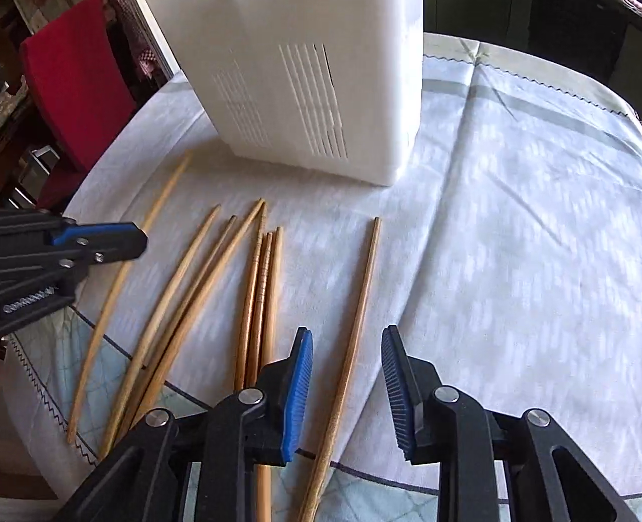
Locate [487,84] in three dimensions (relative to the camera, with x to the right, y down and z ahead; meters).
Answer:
(0.149, -0.164, 0.219)

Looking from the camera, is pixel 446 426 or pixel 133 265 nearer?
pixel 446 426

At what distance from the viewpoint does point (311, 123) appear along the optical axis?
0.158 meters

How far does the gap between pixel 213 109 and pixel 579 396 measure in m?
0.276

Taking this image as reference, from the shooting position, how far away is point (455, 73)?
0.762ft

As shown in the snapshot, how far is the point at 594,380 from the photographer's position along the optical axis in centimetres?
10.5

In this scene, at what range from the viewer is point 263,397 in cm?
7.7

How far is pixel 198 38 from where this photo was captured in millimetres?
123

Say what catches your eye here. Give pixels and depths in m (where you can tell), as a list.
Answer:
- holder (305, 47): 0.111 m
- red chair (75, 79)
- chopsticks (261, 303): 0.163 m

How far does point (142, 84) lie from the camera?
156.2 cm

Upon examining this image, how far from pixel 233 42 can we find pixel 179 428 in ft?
0.527

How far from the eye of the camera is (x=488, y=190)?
0.554 ft

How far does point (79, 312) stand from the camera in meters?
0.194

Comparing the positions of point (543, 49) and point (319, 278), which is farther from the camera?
point (543, 49)

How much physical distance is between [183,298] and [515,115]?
283 mm

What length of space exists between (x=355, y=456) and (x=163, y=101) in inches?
16.48

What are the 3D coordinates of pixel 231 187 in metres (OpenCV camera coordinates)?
(-0.064, -0.053, 0.212)

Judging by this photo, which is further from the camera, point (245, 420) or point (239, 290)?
point (239, 290)
